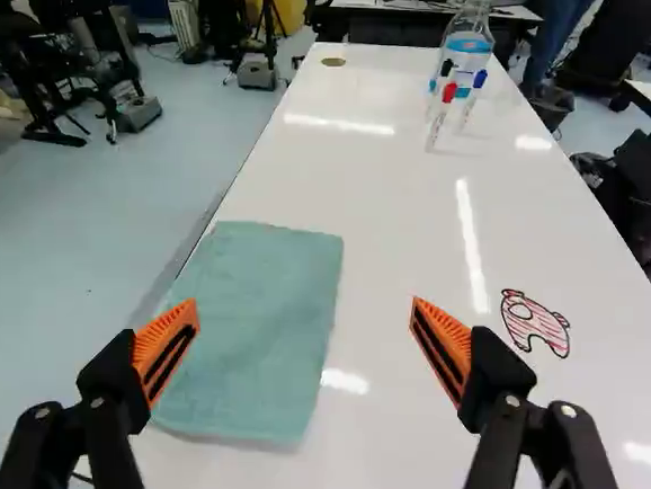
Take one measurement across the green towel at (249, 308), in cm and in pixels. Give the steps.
Real size ≈ 24.7 cm
Edges: (229, 440), (263, 224)
Size in the image = √((263 - 229)² + (440 - 224)²) = 219 px
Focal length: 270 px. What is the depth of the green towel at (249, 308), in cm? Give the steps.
Depth = focal length × real size / size in the image = 270 × 24.7 / 219 = 30.5 cm
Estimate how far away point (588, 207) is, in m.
0.418
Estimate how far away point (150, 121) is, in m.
2.204
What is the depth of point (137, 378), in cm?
11.7
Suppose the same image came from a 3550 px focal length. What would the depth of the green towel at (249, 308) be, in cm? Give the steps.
Depth = focal length × real size / size in the image = 3550 × 24.7 / 219 = 400.4 cm
